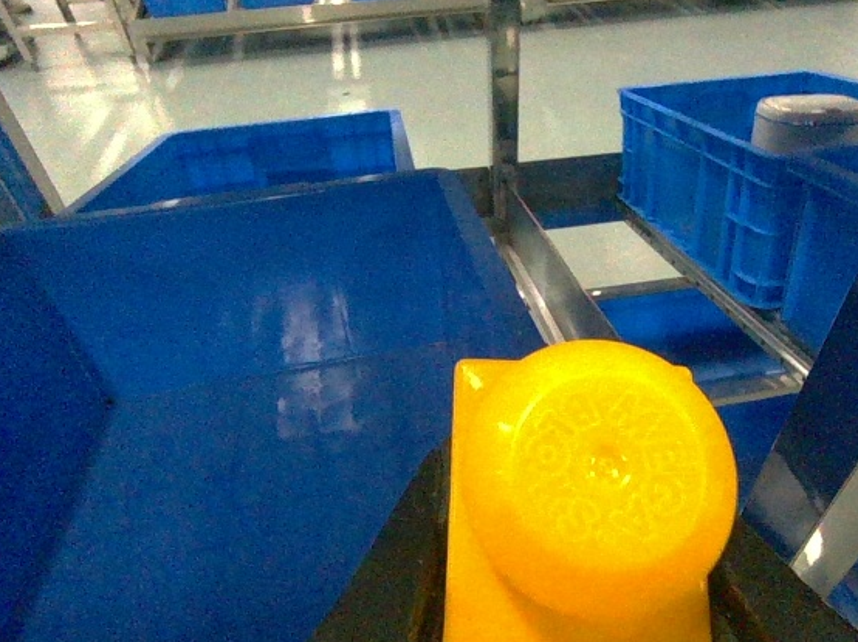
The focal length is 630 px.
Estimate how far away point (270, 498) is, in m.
0.456
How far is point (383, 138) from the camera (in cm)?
89.2
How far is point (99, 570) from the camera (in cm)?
41.6
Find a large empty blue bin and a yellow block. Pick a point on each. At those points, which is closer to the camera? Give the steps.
Large empty blue bin: at (214, 415), depth ≈ 52.7 cm
Yellow block: at (593, 506), depth ≈ 6.4 cm
Comparison: 6.4 < 52.7
Closer: yellow block
